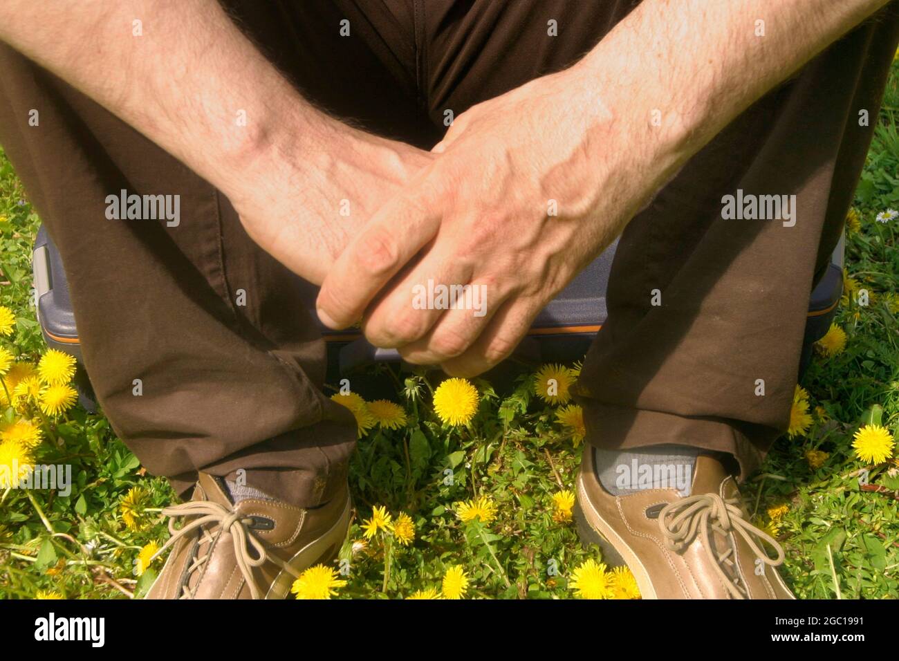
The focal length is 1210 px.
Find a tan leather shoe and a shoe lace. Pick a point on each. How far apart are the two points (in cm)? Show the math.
Tan leather shoe: at (682, 537), depth ≈ 85.0 cm
Shoe lace: at (224, 525), depth ≈ 84.1 cm
Gap across the image ≈ 32.0 cm
Depth gap = 85.0 - 84.1 = 0.9 cm
Straight-line distance = √(gap across the image² + depth gap²) = √(32.0² + 0.9²) = 32.0 cm
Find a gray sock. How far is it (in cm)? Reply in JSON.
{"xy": [646, 469], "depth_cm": 88.4}
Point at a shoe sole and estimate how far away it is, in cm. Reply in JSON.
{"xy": [608, 541], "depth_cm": 90.3}
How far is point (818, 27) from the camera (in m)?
0.72
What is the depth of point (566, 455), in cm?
100.4
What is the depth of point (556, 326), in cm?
99.1
